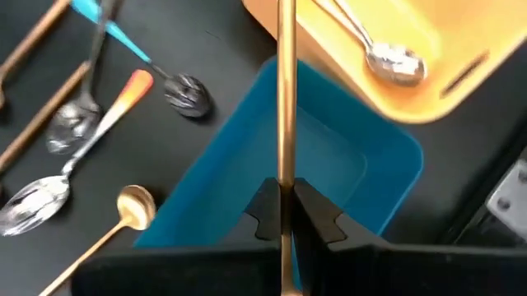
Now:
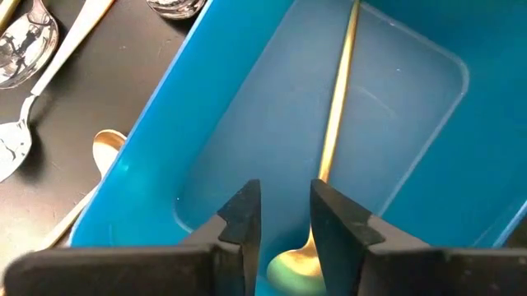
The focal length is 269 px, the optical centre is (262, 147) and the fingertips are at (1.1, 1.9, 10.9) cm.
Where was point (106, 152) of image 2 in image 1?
[130, 201]
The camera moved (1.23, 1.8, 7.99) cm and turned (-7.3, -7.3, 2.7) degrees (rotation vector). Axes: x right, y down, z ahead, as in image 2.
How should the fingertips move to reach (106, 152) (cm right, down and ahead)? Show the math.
Match in image 1: (130, 201)
Lens distortion: small
Corrected for the turn = (130, 201) rotated by (7.3, 7.3, -2.7) degrees = (174, 169)
Parallax in x = 174 - 106 = 68 px
Pixels from centre = 174 - 262 = -88 px
Depth = (focal length * move right - pixels from centre * move ahead) / parallax = (269 * 1.23 - (-88) * 7.99) / 68 = (330.87 - (-703.12)) / 68 = 1033.99 / 68 = 15.2 cm
Right of the camera = (x - centre x) * depth / focal length = (106 - 262) * 15.2 / 269 = -8.8 cm
Down from the camera = (y - centre y) * depth / focal length = (152 - 147) * 15.2 / 269 = 0.3 cm
Offset = (right, down, depth) - fingertips = (-8.8, 0.3, 15.2) - (1.1, 1.9, 10.9) = (-9.9, -1.6, 4.3) cm
If I closed now, would that point be between the fingertips? no
